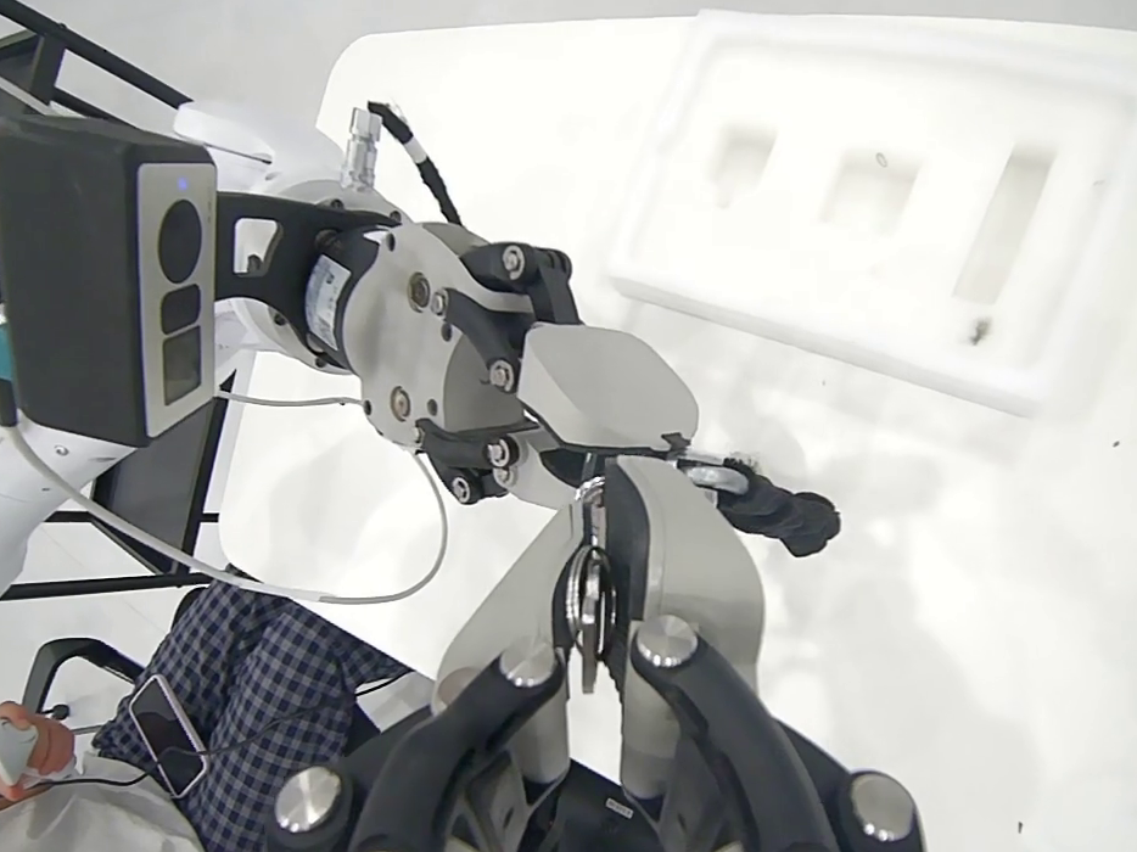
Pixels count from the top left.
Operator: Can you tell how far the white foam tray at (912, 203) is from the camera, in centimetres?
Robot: 36 cm
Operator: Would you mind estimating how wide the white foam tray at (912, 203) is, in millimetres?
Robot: 224 mm
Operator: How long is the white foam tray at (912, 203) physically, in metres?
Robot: 0.31 m
